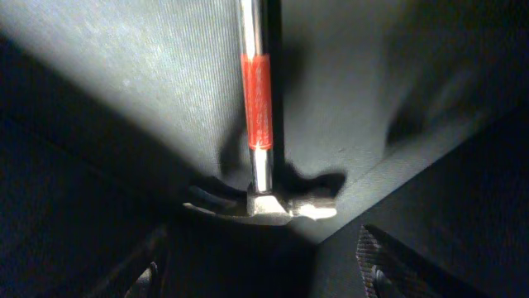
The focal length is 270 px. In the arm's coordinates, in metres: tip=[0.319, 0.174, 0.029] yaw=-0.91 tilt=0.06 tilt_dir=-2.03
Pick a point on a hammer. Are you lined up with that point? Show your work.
Hammer: pixel (263, 206)
Going straight down, the gripper lands at: (260, 195)
Offset right in the picture ≈ 0.001 m
Offset up in the picture ≈ -0.007 m
Picture right, in the arm's axes = (cos(yaw), sin(yaw)) = (cos(-0.91), sin(-0.91)) = (0.614, -0.790)
Picture up, in the arm's axes = (-sin(yaw), cos(yaw)) = (0.790, 0.614)
Move = offset right * picture right + offset up * picture up = 0.001 * (0.614, -0.790) + (-0.007) * (0.790, 0.614) = (-0.005, -0.005) m
Goal = tip + move = (0.319, 0.174) + (-0.005, -0.005) = (0.314, 0.169) m
Length of the move = sqrt((-0.005)^2 + (-0.005)^2) = 0.007 m
Lined up (within 0.02 m)? 0.007 < 0.02, so yes
